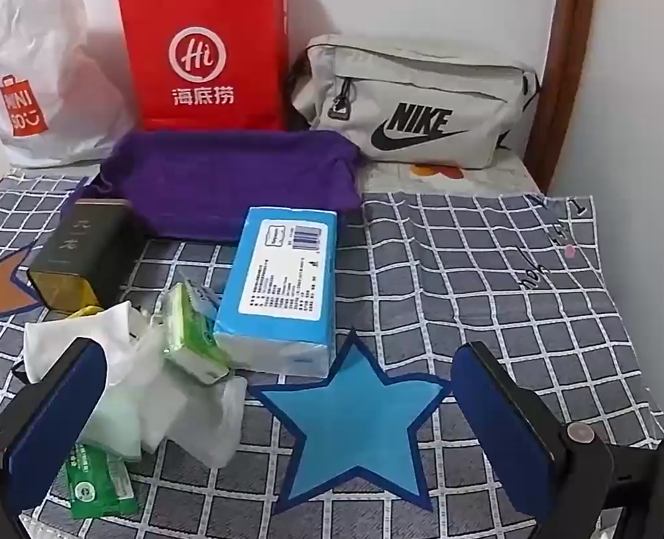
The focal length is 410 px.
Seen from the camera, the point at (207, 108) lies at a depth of 55.4 cm.
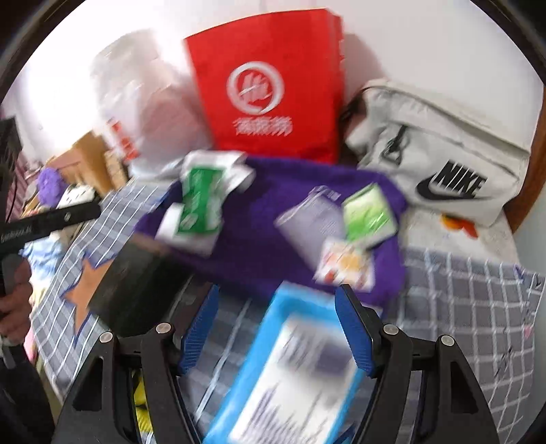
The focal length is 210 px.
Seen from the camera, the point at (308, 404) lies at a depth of 10.8 cm.
